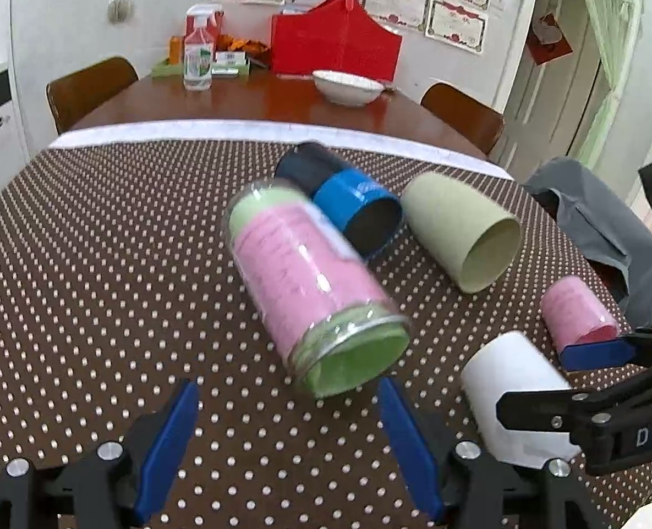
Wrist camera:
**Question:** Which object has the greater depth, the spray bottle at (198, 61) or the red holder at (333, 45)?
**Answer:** Looks like the red holder.

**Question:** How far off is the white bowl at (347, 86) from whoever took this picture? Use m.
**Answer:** 0.658 meters.

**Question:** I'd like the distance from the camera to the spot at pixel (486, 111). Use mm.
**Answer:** 868 millimeters from the camera.

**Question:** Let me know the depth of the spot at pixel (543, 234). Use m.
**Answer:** Looks like 0.426 meters.

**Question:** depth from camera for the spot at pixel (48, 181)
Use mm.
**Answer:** Depth: 299 millimeters.

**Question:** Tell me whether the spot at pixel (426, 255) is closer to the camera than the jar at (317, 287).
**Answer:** No.

